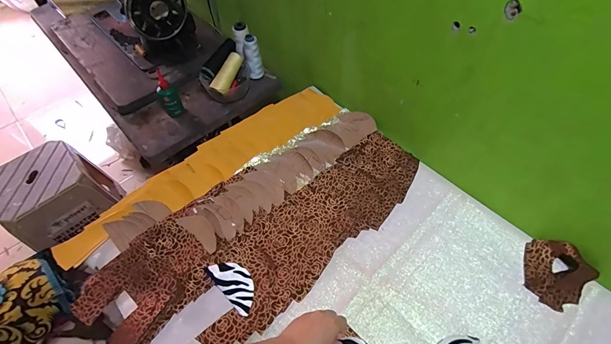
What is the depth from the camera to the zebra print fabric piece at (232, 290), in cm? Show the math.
Edge pixels: (207, 266), (248, 315)
Physical size across the line of sight ≈ 10.8 cm
Size in pixels = √((248 - 207)² + (315 - 266)²) = 64 px
Focal length ≈ 320 px
Depth = focal length × physical size / size in pixels = 320 × 10.8 / 64 = 54.0 cm
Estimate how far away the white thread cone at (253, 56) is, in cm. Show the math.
Edge pixels: (247, 34), (258, 79)
Physical size across the line of sight ≈ 11.8 cm
Size in pixels = √((258 - 247)² + (79 - 34)²) = 46 px
Depth = focal length × physical size / size in pixels = 320 × 11.8 / 46 = 82.1 cm
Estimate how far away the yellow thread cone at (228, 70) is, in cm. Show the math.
Edge pixels: (240, 55), (216, 91)
Physical size across the line of sight ≈ 10.5 cm
Size in pixels = √((240 - 216)² + (91 - 55)²) = 43 px
Depth = focal length × physical size / size in pixels = 320 × 10.5 / 43 = 78.1 cm
